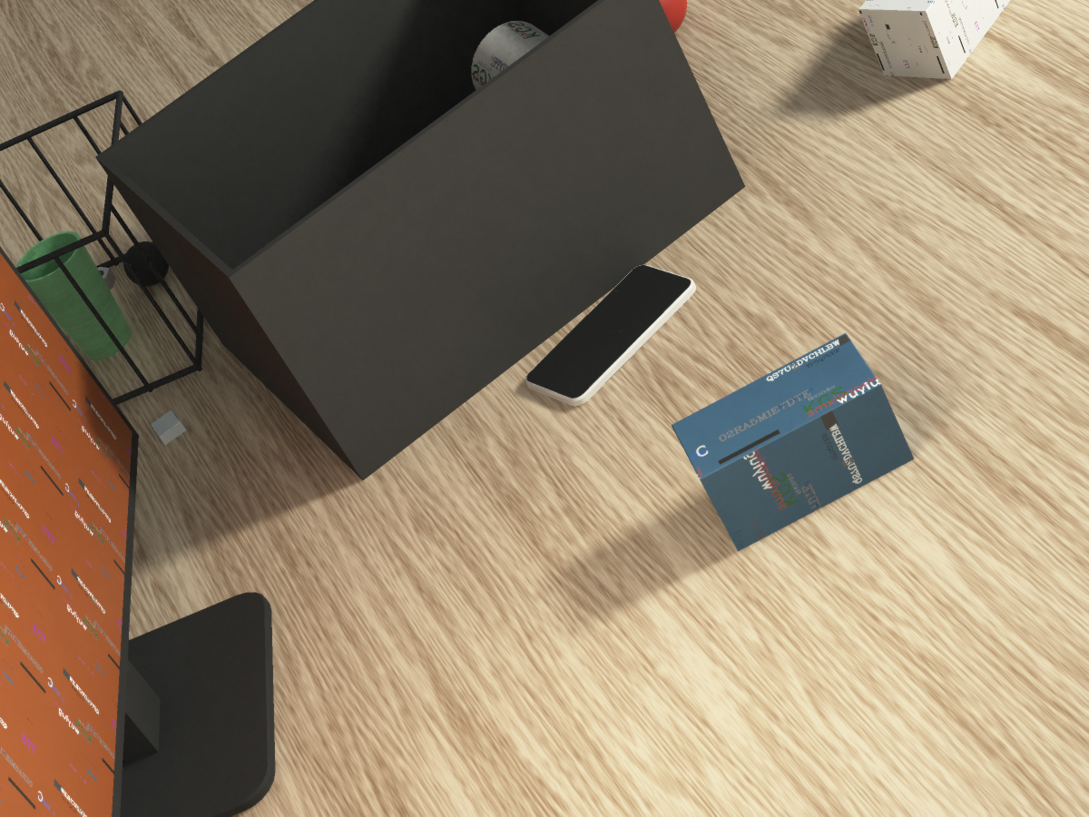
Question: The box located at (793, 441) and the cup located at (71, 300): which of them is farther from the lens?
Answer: cup

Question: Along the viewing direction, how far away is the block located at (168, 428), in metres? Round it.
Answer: 2.0

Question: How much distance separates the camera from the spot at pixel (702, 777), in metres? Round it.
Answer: 1.4

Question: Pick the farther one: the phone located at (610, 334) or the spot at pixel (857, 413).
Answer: phone located at (610, 334)

